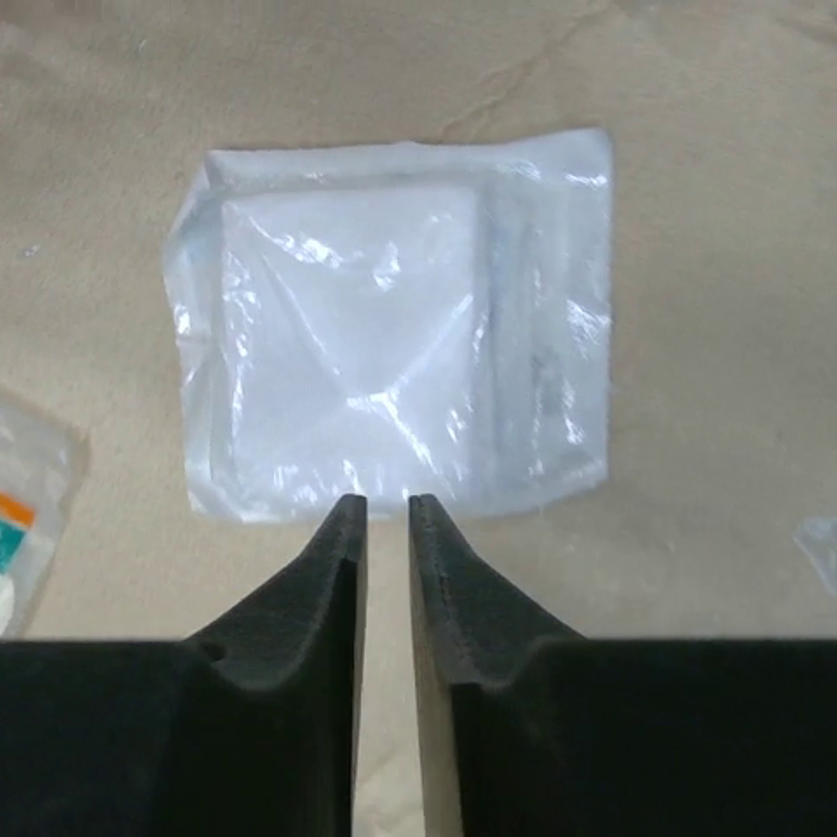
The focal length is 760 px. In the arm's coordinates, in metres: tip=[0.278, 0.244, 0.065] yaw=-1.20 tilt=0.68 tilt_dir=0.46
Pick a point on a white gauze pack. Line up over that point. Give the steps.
White gauze pack: pixel (389, 283)
Where the gripper would land: (401, 458)
Gap right in the image: about -0.003 m
Gap up in the image: about 0.043 m
Image right, in the arm's axes = (cos(yaw), sin(yaw)) = (cos(-1.20), sin(-1.20)) = (0.362, -0.932)
Image up, in the arm's axes = (-sin(yaw), cos(yaw)) = (0.932, 0.362)
Move = gap right * image right + gap up * image up = -0.003 * (0.362, -0.932) + 0.043 * (0.932, 0.362) = (0.039, 0.018) m
New position = tip + move = (0.278, 0.244) + (0.039, 0.018) = (0.317, 0.262) m
Distance to move = sqrt(0.039^2 + 0.018^2) = 0.043 m
Already lined up (within 0.02 m)? 0.043 >= 0.02, so no
